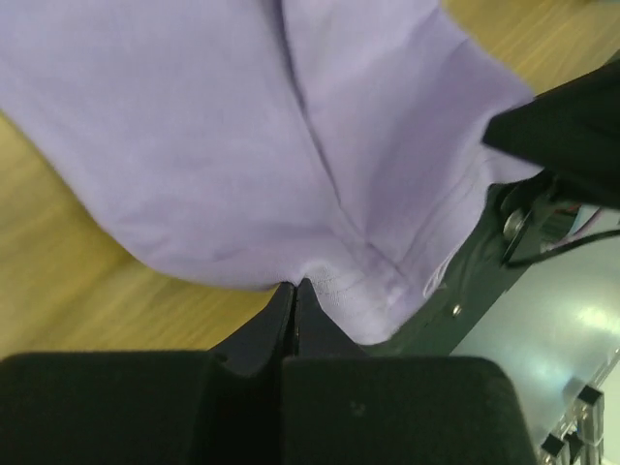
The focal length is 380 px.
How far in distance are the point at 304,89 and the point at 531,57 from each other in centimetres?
22.4

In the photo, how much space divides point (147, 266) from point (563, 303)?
51.6cm

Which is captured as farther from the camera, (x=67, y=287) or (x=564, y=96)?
(x=67, y=287)

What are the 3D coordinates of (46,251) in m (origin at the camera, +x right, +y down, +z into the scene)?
(-0.118, 0.006, 0.166)

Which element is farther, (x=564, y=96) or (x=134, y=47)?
(x=134, y=47)

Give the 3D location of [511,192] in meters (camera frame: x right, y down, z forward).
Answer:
(0.177, -0.040, 0.336)

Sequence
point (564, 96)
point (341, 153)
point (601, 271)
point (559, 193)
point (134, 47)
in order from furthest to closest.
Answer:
1. point (601, 271)
2. point (559, 193)
3. point (341, 153)
4. point (134, 47)
5. point (564, 96)

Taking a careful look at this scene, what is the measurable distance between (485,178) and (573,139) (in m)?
0.05

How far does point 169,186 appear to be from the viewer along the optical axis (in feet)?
0.62

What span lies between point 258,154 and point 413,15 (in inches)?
4.77

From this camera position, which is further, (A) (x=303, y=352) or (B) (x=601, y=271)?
(B) (x=601, y=271)

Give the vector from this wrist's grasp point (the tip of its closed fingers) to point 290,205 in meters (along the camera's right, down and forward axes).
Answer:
(-0.007, -0.037, 0.078)

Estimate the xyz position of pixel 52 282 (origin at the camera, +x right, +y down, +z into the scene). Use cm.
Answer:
(-11.8, 2.1, 17.1)

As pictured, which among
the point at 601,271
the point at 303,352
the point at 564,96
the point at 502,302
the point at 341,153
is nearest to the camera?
the point at 303,352

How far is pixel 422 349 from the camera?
345mm

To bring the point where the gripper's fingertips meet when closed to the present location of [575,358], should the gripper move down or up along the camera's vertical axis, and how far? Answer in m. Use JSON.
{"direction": "down", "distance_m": 0.171}

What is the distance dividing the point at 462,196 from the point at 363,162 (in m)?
0.07

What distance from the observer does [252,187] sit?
21.4cm

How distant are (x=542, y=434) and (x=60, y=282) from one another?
2.347 feet

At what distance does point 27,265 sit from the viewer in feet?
0.54

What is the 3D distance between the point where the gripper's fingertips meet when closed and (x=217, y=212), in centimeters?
7.9

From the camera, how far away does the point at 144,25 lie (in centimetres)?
16.3

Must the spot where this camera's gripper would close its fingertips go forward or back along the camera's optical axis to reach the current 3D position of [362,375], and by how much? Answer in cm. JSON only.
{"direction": "back", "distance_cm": 11.7}

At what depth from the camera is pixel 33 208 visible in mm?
159

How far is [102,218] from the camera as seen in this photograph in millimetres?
170

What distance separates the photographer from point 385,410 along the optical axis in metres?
0.03

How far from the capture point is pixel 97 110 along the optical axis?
0.16m
